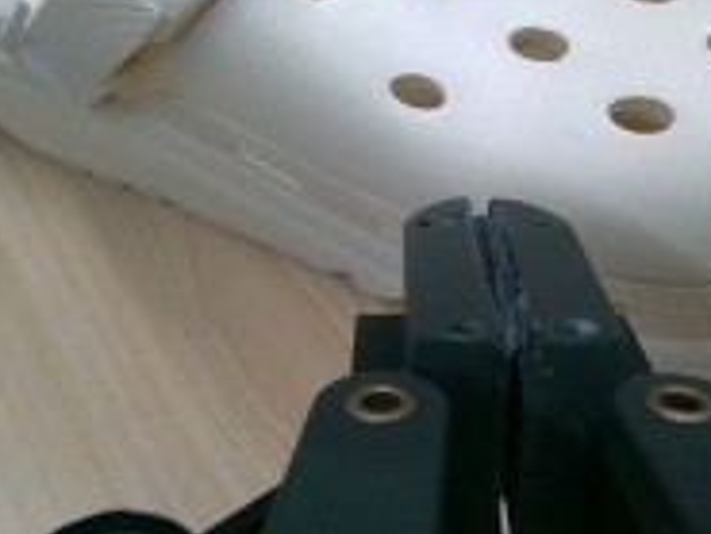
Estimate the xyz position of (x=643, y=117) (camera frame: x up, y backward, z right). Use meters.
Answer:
(0.021, -0.112, 0.040)

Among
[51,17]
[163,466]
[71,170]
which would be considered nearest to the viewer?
[51,17]

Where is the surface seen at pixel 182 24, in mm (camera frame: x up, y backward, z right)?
(44, -151, -31)

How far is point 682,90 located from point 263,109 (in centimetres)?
7.3

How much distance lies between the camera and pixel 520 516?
0.08 metres

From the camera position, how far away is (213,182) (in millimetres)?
188

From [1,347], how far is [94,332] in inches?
1.06

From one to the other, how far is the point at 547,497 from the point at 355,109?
0.266ft

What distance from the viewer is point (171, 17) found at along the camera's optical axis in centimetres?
14.8

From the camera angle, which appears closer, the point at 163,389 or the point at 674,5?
the point at 674,5

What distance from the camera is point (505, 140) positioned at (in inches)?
4.48

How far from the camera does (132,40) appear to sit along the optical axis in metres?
0.15

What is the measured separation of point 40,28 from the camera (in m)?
0.16

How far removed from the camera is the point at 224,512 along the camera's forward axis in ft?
0.60

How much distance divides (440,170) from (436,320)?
0.157 feet

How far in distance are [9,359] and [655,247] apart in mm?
171

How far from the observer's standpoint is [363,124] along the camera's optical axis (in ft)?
0.46

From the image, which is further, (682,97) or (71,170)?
(71,170)

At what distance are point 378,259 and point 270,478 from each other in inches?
2.11

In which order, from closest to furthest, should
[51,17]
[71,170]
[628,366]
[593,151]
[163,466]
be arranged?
[628,366], [593,151], [51,17], [163,466], [71,170]

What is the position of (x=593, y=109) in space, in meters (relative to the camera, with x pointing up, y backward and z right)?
(0.021, -0.110, 0.032)

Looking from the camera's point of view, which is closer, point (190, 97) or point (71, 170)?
point (190, 97)

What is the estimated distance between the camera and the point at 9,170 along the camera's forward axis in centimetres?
25.7
